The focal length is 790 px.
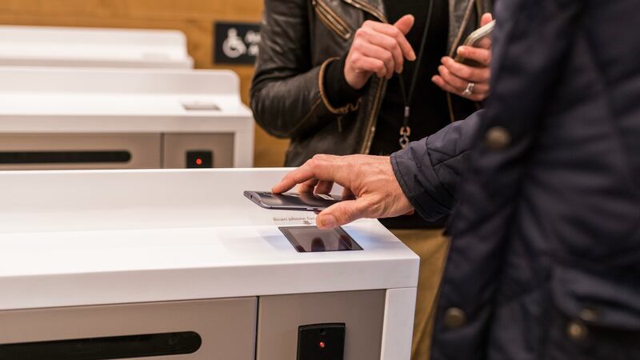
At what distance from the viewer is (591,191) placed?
530mm

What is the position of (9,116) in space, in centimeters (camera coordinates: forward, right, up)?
(133, -52, 11)

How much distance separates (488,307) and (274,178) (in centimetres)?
44

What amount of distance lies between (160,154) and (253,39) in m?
1.11

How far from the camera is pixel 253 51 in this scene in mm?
2471

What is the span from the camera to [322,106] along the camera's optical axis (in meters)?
1.13

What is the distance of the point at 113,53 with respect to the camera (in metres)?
2.23

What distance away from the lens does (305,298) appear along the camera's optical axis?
0.80 metres

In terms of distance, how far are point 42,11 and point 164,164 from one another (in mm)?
1108

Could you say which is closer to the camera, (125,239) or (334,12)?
(125,239)

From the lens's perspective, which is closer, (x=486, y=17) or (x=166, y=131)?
(x=486, y=17)

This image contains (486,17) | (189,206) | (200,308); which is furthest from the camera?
(486,17)

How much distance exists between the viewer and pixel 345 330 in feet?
2.72

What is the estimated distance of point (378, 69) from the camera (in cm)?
103

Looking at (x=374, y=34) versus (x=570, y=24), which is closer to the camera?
(x=570, y=24)

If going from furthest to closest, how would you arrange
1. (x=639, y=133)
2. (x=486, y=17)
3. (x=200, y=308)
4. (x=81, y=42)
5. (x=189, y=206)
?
1. (x=81, y=42)
2. (x=486, y=17)
3. (x=189, y=206)
4. (x=200, y=308)
5. (x=639, y=133)

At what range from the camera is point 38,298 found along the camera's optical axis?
73 centimetres

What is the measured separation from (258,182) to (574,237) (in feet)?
1.62

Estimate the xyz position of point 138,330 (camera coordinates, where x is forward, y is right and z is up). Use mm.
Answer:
(764, -175, -145)

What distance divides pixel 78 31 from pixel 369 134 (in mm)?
1402

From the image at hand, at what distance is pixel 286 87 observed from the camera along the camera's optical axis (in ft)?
3.84

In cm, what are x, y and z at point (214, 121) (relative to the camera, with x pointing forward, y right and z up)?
(145, -19, 11)

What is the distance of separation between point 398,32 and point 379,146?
17cm
